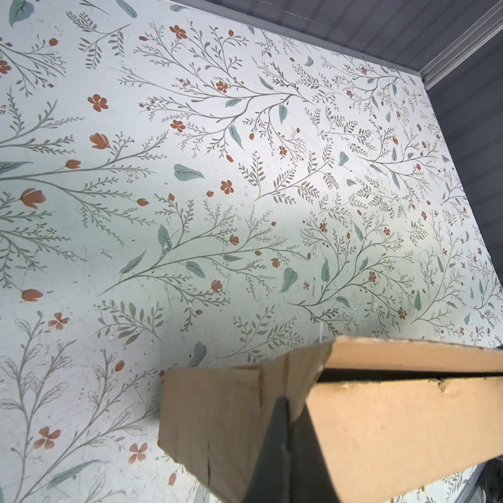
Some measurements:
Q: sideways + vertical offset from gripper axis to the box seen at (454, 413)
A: Right 10.0 cm and down 6.8 cm.
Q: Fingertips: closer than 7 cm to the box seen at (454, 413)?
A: No.
